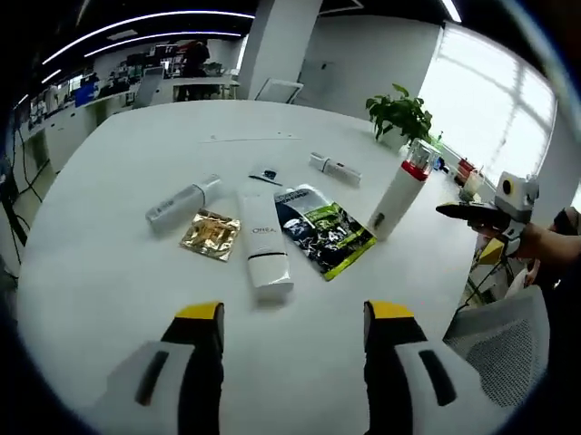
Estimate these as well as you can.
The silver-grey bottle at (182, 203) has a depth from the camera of 0.211 m.
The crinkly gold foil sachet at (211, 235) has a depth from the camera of 0.218 m.
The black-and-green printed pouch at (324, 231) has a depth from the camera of 0.266 m.
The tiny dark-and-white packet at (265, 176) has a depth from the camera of 0.341 m.
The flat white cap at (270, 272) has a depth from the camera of 0.173 m.
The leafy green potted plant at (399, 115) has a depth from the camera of 0.687 m.
